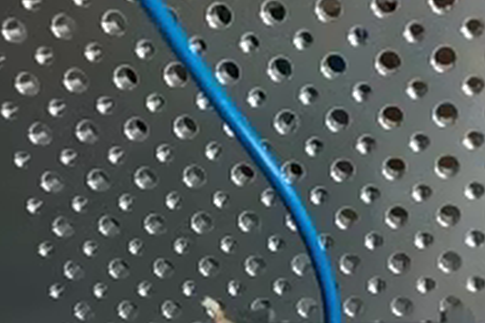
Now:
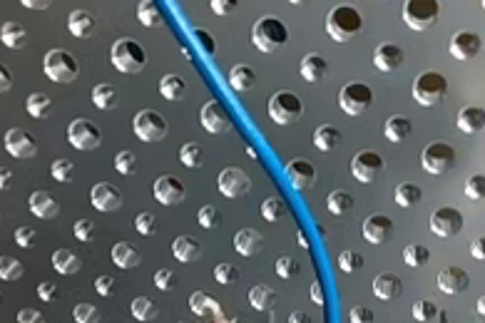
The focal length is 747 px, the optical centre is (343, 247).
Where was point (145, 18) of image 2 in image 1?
[243, 46]
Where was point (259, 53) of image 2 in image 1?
[323, 78]
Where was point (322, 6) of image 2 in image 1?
[372, 48]
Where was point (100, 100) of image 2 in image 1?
[200, 102]
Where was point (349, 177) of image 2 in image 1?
[379, 175]
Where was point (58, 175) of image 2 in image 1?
[159, 156]
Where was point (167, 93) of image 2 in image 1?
[251, 101]
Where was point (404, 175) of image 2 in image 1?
[420, 177]
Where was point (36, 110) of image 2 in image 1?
[150, 106]
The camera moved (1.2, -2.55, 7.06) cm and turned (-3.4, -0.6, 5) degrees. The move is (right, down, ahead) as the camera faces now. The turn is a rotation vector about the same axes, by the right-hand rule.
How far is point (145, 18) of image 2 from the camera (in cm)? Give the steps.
Match in image 1: (243, 46)
Lens distortion: small
Without the rotation = (243, 46) rotated by (3.4, 0.6, -5) degrees = (230, 7)
Parallax in x = 230 − 145 = 85 px
Pixels from centre = 230 − 343 = -113 px
Depth = (focal length × move right − pixels from centre × move ahead) / parallax = (747 × 1.2 − (-113) × 7.06) / 85 = (896.4 − (-797.78)) / 85 = 1694.18 / 85 = 19.9 cm
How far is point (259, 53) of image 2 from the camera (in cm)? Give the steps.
Match in image 1: (323, 78)
Lens distortion: small
Without the rotation = (323, 78) rotated by (3.4, 0.6, -5) degrees = (314, 33)
Parallax in x = 314 − 259 = 55 px
Pixels from centre = 314 − 343 = -29 px
Depth = (focal length × move right − pixels from centre × move ahead) / parallax = (747 × 1.2 − (-29) × 7.06) / 55 = (896.4 − (-204.74)) / 55 = 1101.14 / 55 = 20.0 cm
